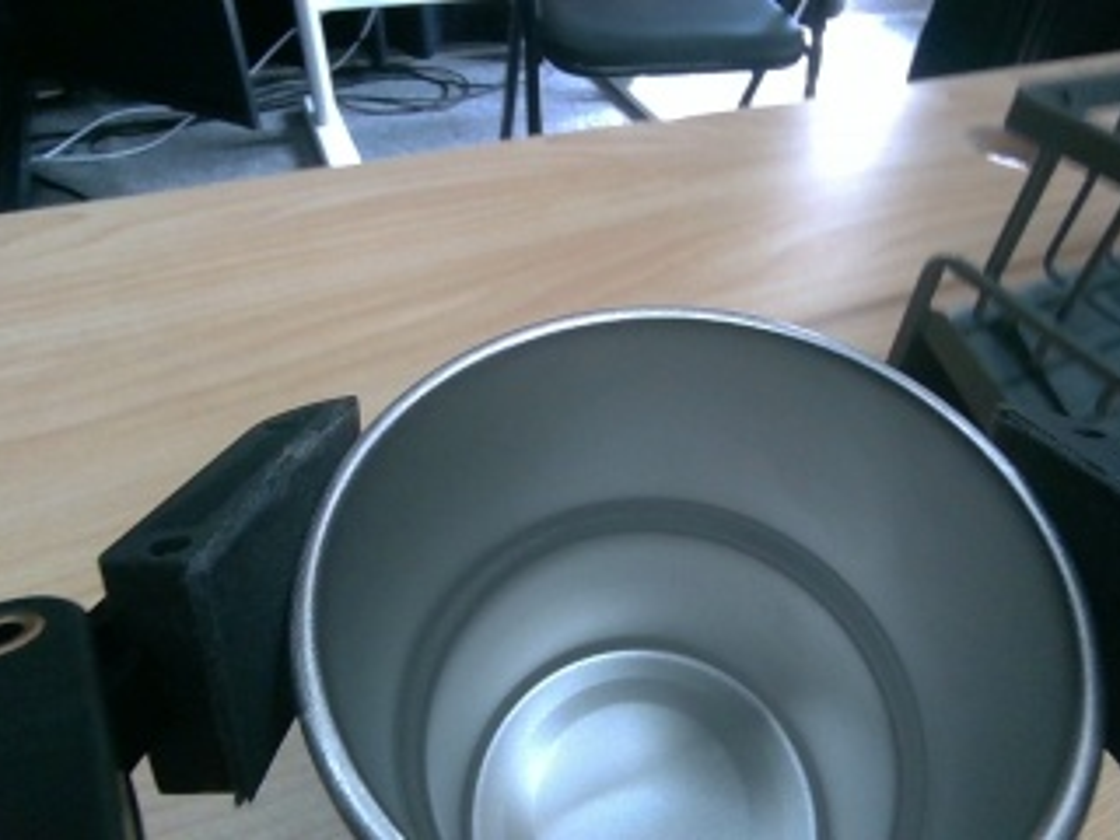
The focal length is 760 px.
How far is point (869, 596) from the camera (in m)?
0.10
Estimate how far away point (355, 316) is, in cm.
26.3
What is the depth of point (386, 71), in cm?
189.2
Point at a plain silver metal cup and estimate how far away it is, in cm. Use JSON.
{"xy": [687, 603], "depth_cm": 11.7}
